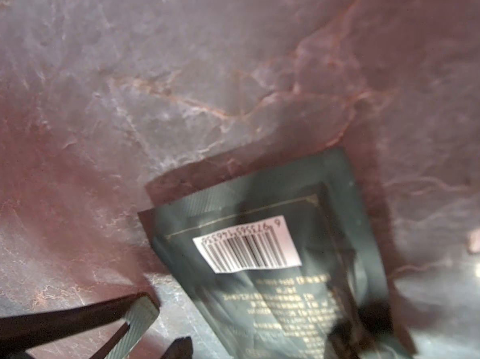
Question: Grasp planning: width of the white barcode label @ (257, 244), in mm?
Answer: 17 mm

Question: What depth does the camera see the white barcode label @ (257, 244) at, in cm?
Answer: 9.2 cm

